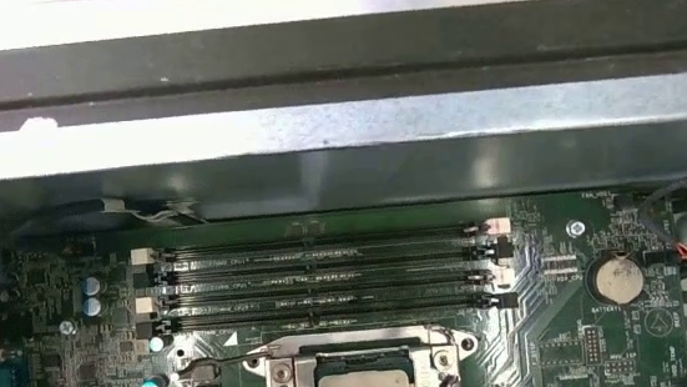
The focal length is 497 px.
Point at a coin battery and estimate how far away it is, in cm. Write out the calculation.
Position in the image: (616, 278)
Opposite edges: (586, 272), (644, 282)
Size in the image = sqrt((644 - 586)**2 + (282 - 272)**2) = 59 px
True size ~ 2.4 cm
Depth = focal length * true size / size in the image = 497 * 2.4 / 59 = 20.2 cm
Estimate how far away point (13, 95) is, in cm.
7.1
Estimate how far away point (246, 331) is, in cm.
21.9
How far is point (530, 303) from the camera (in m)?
0.216
